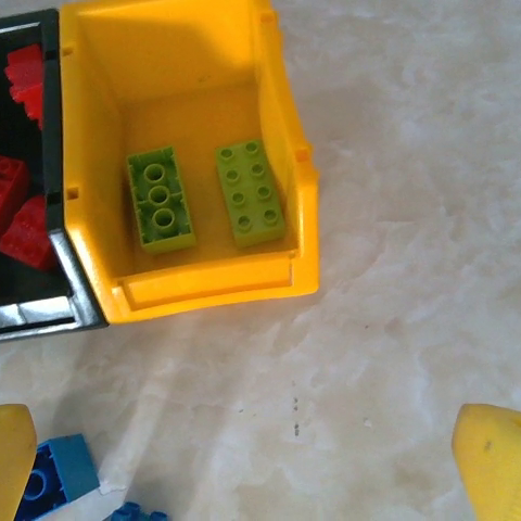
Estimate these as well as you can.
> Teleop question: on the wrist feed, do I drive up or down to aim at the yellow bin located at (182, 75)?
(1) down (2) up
(2) up
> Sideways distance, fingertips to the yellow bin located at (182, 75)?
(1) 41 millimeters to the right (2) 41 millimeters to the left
(2) 41 millimeters to the left
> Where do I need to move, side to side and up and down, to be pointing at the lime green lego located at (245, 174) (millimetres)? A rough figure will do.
2 millimeters to the right, 7 millimeters up
